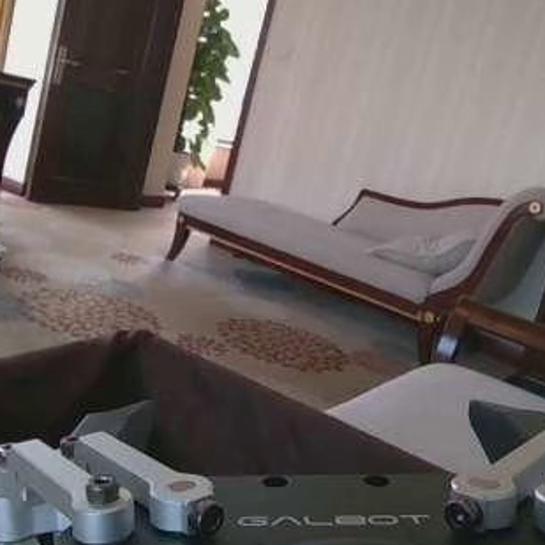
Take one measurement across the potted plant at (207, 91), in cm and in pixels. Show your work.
Physical span ~ 118.4 cm
Endpoints: (191, 168), (226, 10)
Span in pixels = sqrt((226 - 191)**2 + (168 - 10)**2) = 162 px
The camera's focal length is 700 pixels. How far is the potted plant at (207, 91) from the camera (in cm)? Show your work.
Depth = focal length * physical span / span in pixels = 700 * 118.4 / 162 = 511.6 cm
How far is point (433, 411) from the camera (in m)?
1.335
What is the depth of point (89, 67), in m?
4.230
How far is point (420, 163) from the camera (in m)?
3.773
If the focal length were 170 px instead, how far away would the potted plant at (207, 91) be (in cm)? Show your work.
Depth = focal length * physical span / span in pixels = 170 * 118.4 / 162 = 124.2 cm
